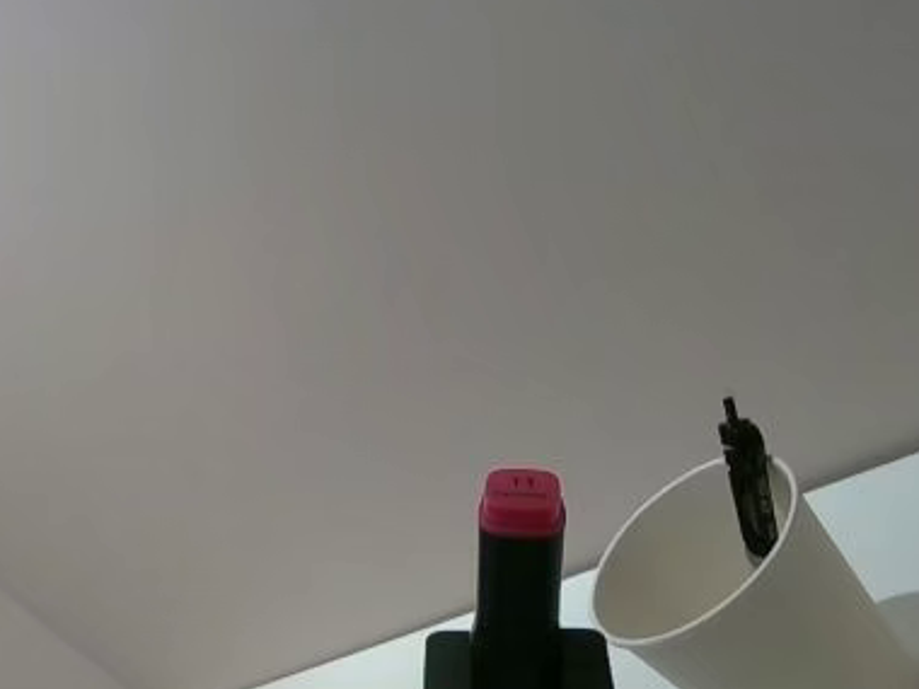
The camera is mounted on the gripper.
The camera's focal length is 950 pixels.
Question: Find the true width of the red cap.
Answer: 0.013 m wide.

